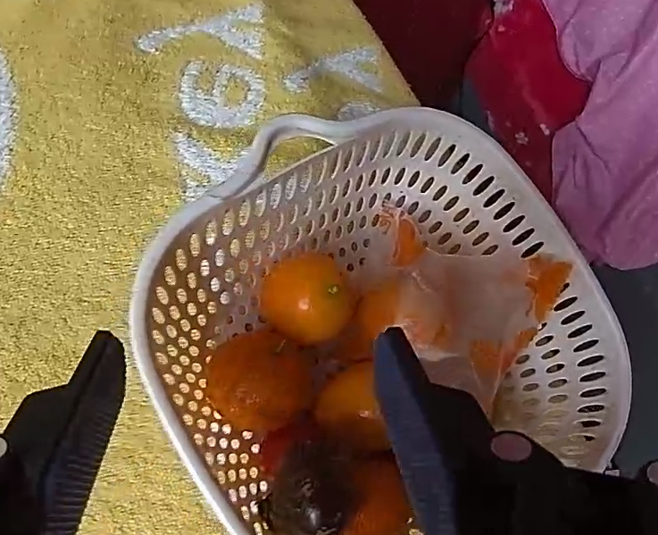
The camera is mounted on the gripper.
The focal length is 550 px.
Need the closer of point (46, 435) and point (120, 213) to the camera.
Answer:
point (46, 435)
Could you estimate how far point (572, 169) is from the camera? I need it in centimetres.
Answer:
around 98.8 cm
what is distance of point (295, 125) to the camera
I need it in centimetres.
Answer:
around 18.9 cm
